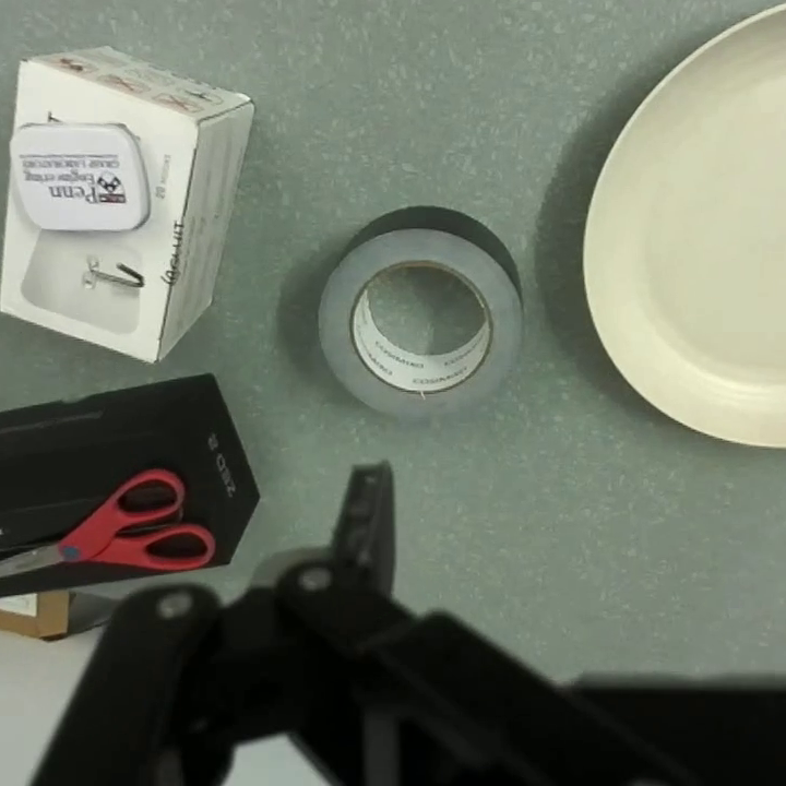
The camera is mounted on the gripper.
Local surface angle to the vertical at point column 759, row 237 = 89°
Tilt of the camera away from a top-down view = 28°
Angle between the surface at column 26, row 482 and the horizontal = 7°
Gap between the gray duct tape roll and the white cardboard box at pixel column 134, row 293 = 6.5 centimetres
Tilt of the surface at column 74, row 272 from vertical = 87°
